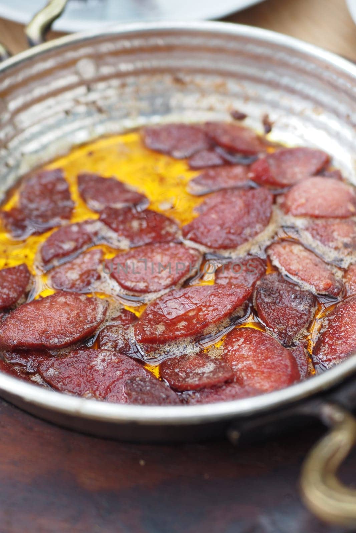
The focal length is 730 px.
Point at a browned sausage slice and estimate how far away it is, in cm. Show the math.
Position in the image: (189, 313)
Edge pixels: (134, 331), (249, 291)
Size in the image = √((249 - 134)² + (331 - 291)²) = 122 px
Real size ≈ 5.7 cm
Depth = focal length × real size / size in the image = 730 × 5.7 / 122 = 34.1 cm
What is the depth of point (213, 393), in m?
0.317
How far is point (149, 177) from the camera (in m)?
0.425
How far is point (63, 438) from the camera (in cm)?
31.8
